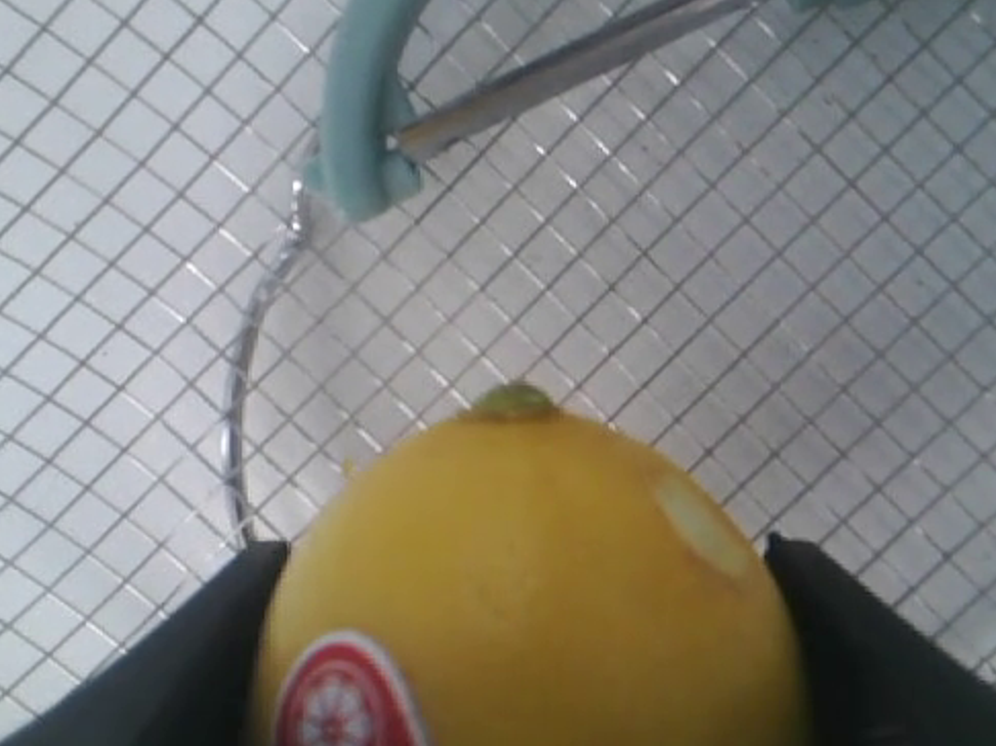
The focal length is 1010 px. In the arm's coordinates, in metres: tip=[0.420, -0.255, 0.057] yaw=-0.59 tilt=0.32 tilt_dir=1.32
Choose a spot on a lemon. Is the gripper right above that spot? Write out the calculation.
Lemon: pixel (531, 615)
Where the gripper would land: (532, 612)
Gap right in the image ≈ 0.003 m
Gap up in the image ≈ 0.009 m
Image right, in the arm's axes = (cos(yaw), sin(yaw)) = (cos(-0.59), sin(-0.59)) = (0.831, -0.556)
Image up, in the arm's axes = (-sin(yaw), cos(yaw)) = (0.556, 0.831)
Move = gap right × image right + gap up × image up = 0.003 × (0.831, -0.556) + 0.009 × (0.556, 0.831) = (0.007, 0.006) m
Goal = tip + move = (0.420, -0.255) + (0.007, 0.006) = (0.427, -0.249) m
Distance to move = √(0.007² + 0.006²) = 0.009 m
Lined up (within 0.02 m)? 0.009 < 0.02, so yes
